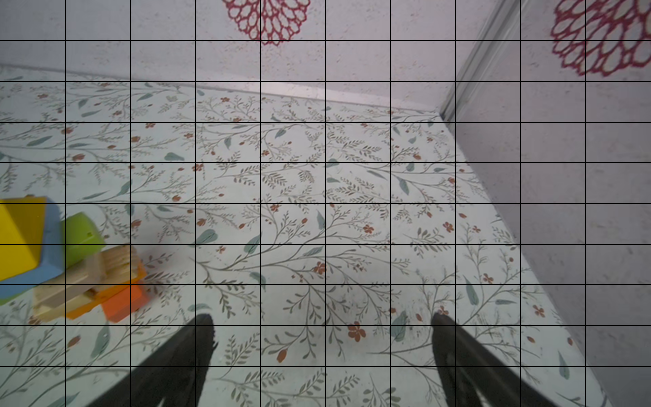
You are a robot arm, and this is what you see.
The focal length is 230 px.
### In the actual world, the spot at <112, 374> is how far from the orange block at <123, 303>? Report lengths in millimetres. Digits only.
57

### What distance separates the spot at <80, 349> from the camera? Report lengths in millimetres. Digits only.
208

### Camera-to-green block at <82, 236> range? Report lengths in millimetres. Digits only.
166

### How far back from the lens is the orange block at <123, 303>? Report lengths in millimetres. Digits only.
207

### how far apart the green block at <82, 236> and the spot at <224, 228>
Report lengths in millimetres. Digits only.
142

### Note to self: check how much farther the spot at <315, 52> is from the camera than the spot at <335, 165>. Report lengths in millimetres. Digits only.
105

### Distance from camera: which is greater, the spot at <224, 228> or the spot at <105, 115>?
spot at <105, 115>

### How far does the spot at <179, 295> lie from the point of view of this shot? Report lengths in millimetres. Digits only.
245

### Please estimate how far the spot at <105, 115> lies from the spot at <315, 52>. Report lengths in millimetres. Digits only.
420

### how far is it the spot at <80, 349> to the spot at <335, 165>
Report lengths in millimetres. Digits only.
362

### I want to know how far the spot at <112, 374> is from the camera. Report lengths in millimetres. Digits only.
200

